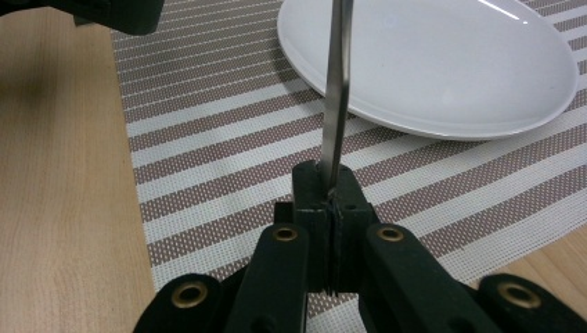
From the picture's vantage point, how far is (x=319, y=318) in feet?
0.398

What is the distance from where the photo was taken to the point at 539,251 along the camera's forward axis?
14.0 cm

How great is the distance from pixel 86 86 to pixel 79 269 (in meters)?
0.123

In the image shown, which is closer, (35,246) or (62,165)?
(35,246)

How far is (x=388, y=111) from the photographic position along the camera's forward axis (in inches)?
6.37

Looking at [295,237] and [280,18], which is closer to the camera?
[295,237]

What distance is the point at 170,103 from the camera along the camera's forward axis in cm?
18.6

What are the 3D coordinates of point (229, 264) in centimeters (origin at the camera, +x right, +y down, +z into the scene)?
(-2.8, 4.3, 13.3)

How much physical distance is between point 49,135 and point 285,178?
0.138 meters

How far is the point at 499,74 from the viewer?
0.671 feet

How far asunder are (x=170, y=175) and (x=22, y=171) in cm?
7.8

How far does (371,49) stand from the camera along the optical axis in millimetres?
216

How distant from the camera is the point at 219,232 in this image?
0.462ft

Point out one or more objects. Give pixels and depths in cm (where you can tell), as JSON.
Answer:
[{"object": "white plate", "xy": [443, 63], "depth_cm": 21.0}, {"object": "thin metal utensil", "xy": [337, 83]}]

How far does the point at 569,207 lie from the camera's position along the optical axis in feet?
0.504

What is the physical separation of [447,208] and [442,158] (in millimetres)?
32

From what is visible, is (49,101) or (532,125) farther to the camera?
(49,101)

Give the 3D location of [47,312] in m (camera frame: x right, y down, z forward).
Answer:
(-0.099, 0.059, 0.120)
